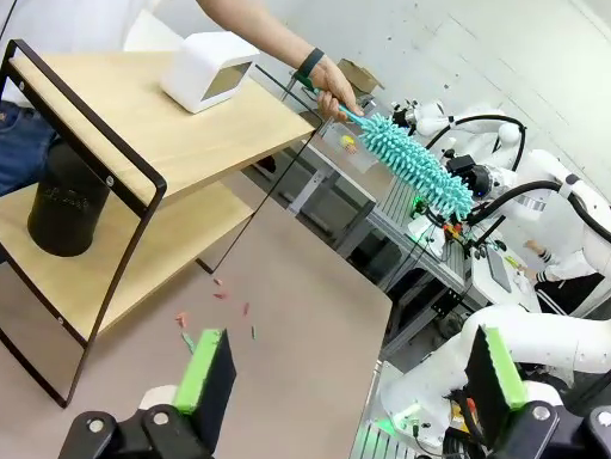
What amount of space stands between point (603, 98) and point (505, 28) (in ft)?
3.23

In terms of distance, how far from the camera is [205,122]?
43.4 cm

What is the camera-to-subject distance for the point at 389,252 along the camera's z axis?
267.4 cm

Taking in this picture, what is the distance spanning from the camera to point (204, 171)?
36.6 cm

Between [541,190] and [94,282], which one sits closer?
[94,282]

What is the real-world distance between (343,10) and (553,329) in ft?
10.32

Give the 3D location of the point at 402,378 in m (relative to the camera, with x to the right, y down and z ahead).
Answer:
(0.237, 0.370, 1.013)

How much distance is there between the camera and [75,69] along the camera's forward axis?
349 millimetres

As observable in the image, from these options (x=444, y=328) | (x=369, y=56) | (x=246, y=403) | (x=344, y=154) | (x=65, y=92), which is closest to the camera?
(x=65, y=92)

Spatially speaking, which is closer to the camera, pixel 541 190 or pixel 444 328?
pixel 541 190

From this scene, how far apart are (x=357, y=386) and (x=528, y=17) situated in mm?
3200

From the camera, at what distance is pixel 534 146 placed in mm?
3099

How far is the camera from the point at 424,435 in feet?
3.16

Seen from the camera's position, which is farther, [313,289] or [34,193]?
[313,289]

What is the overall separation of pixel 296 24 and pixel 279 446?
3.42m

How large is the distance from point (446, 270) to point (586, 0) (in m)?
2.47

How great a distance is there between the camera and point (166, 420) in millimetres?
94

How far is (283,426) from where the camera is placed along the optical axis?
0.64 m

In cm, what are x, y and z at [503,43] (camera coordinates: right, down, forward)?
(152.8, -144.1, 291.1)

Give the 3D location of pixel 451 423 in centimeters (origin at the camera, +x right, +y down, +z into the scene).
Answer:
(37.6, 51.3, 101.5)

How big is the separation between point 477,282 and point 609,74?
225.7 centimetres

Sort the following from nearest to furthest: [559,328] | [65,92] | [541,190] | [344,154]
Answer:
[65,92]
[559,328]
[541,190]
[344,154]

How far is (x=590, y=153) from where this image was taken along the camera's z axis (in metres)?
2.95
